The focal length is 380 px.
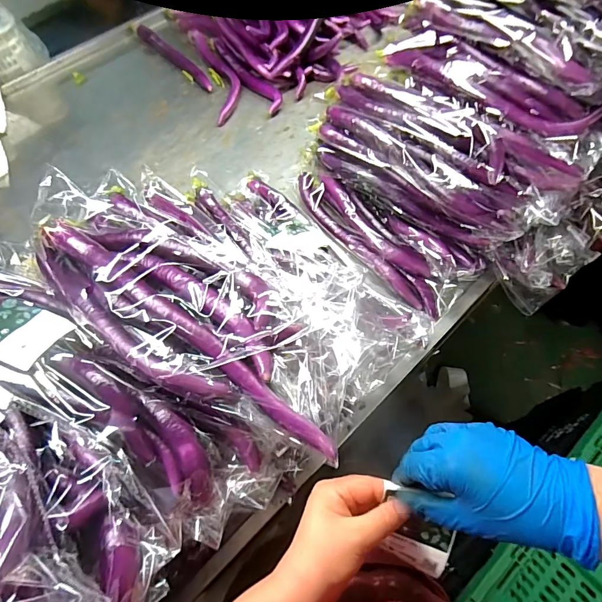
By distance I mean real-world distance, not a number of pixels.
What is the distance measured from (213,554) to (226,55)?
3.153ft

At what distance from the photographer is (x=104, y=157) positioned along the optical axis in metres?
0.742

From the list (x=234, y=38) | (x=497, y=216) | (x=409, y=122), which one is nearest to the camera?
(x=497, y=216)

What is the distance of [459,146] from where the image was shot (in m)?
0.524

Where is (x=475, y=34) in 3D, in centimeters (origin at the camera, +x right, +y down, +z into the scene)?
(26.1, -40.0, 57.5)

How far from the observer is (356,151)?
0.602 meters

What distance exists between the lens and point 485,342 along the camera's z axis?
4.516 ft

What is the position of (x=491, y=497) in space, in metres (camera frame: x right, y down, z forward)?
(0.119, 0.123, 0.240)

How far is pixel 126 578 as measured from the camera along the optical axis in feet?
0.928

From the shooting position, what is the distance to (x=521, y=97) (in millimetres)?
555

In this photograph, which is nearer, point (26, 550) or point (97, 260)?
point (26, 550)

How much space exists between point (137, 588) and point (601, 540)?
30.9cm

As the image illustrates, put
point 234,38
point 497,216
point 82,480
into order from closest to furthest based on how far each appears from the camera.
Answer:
point 82,480 → point 497,216 → point 234,38

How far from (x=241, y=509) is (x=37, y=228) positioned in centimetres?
35.0

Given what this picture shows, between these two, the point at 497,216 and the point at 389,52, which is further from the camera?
the point at 389,52

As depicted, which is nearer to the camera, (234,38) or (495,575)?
(495,575)

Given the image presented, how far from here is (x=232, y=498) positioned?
0.340 meters

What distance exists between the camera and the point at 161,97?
0.854 meters

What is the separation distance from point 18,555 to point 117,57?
1.053 m

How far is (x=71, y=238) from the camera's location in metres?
0.389

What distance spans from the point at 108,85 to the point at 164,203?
606mm

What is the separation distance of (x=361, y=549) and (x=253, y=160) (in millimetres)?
675

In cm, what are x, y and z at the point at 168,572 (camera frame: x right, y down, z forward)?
(-14.5, 29.6, 41.9)
